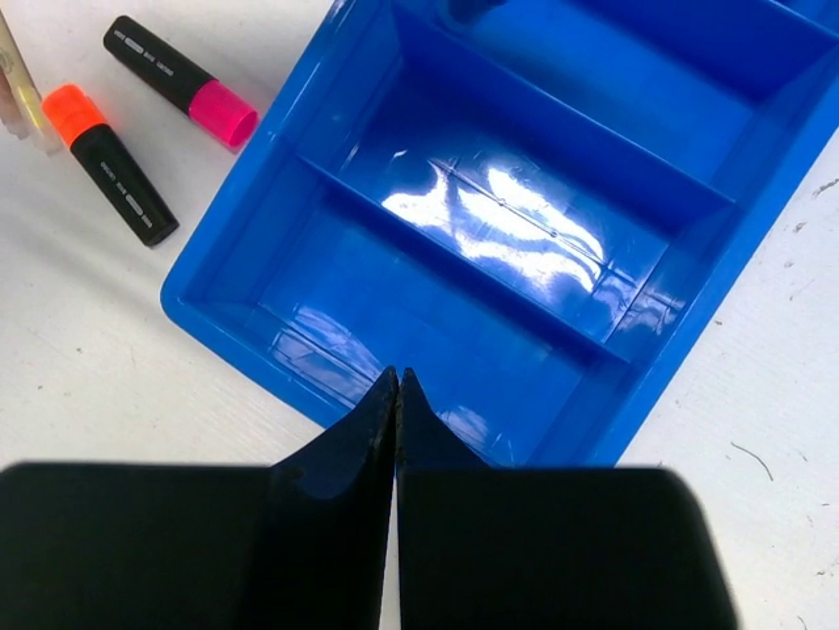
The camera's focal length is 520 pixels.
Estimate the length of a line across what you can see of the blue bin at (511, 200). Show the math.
Physical size: about 19.8 cm
Edge pixels: (311, 42), (719, 302)
Size in pixels = sqrt((719 - 311)^2 + (302 - 42)^2) = 484 px
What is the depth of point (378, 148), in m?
0.292
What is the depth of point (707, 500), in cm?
27.7
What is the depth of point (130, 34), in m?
0.299
